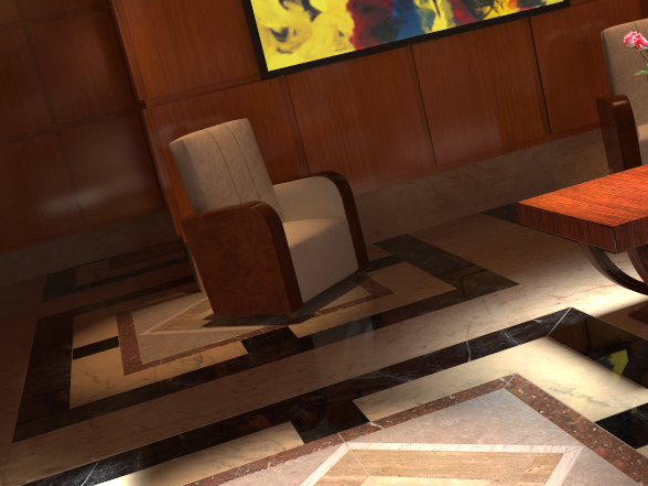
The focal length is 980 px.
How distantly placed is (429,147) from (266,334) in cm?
194

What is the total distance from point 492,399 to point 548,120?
3344 millimetres

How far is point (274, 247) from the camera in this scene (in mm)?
4697

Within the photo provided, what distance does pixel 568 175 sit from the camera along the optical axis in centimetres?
630

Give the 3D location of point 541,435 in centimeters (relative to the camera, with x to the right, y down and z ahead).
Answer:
(66, 58, 290)

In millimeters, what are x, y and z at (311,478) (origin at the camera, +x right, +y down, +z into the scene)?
(-38, 728, 3018)

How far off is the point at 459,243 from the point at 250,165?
1260 mm

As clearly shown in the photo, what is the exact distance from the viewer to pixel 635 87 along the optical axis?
570 cm

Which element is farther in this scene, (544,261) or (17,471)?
(544,261)

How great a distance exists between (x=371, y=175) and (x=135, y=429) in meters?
2.60

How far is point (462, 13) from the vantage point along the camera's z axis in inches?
231

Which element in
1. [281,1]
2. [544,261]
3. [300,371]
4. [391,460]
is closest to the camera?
[391,460]

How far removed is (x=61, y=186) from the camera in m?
7.67

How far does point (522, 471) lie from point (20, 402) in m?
2.69

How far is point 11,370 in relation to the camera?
5.17m

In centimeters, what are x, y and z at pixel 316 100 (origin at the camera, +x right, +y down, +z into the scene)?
(-4, -84, 581)

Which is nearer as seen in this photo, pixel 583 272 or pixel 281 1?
pixel 583 272

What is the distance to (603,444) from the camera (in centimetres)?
275

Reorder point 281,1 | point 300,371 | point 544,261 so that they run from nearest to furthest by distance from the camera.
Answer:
point 300,371 < point 544,261 < point 281,1

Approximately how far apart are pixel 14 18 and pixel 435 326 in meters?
4.73

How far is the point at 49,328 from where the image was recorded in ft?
19.4

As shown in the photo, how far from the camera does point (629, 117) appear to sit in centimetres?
534
